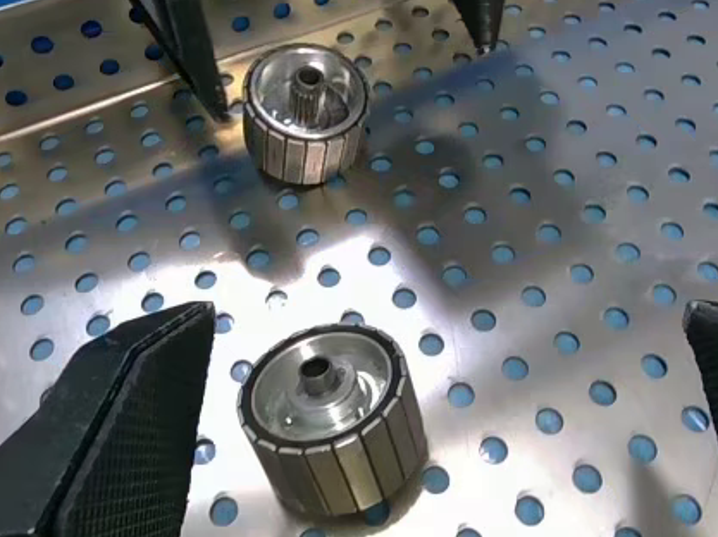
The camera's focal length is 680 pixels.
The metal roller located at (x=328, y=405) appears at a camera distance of 5 in.
